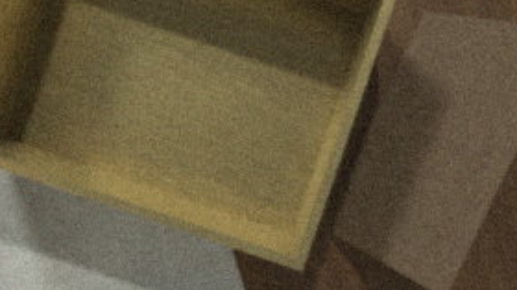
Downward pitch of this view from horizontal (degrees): 87 deg
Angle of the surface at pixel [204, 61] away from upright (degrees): 90 deg
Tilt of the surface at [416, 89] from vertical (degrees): 42 deg
